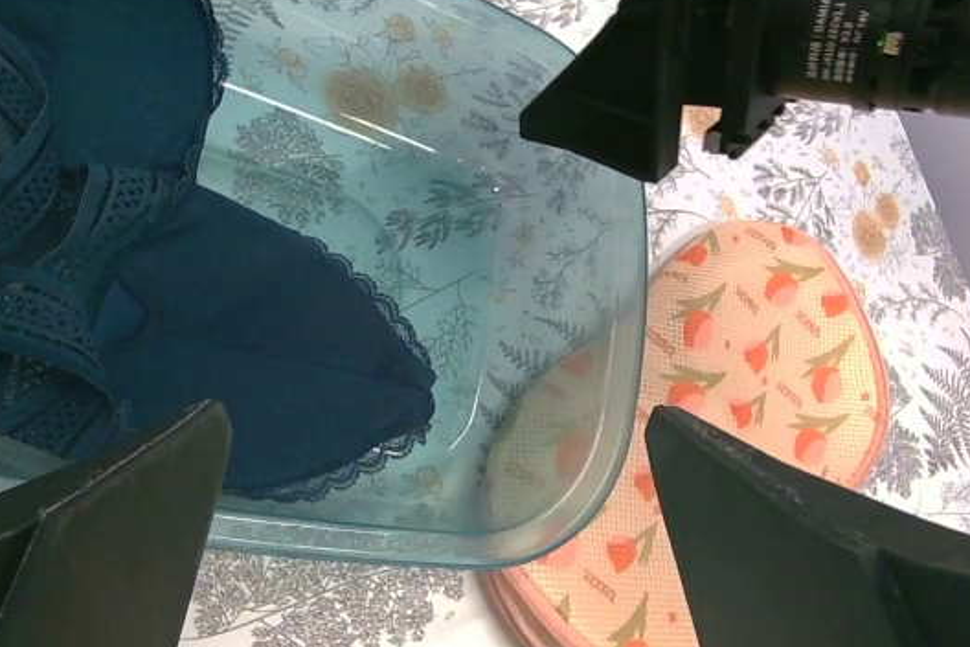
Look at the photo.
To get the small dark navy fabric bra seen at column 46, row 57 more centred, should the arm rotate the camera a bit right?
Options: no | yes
no
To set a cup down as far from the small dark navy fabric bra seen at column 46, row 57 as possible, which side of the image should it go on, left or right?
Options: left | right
right
